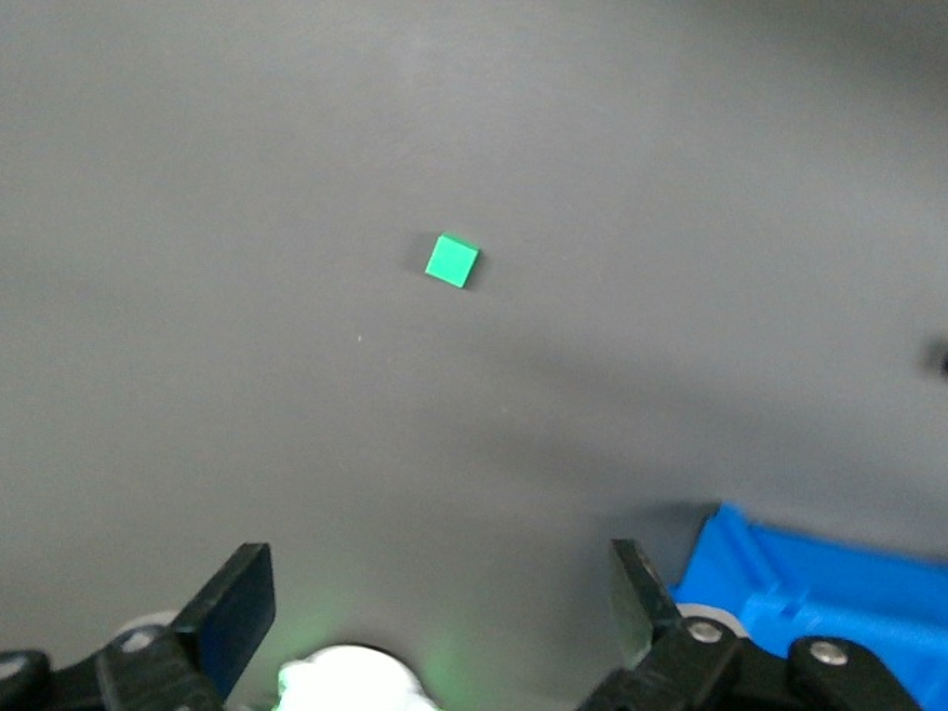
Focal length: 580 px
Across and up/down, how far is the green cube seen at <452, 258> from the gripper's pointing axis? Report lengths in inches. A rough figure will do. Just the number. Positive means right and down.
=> [-1, -5]
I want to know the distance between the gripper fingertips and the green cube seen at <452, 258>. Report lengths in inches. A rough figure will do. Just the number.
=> 15
